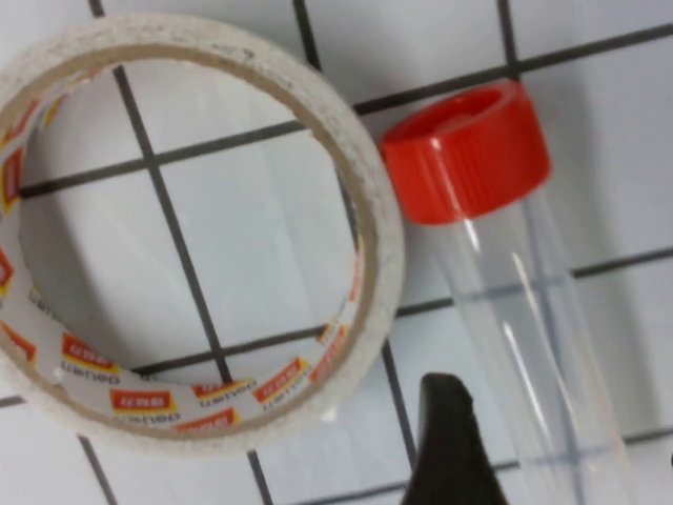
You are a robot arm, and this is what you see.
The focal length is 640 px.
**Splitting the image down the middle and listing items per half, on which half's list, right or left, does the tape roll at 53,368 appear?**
left

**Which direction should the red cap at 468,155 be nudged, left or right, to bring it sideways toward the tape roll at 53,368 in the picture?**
left

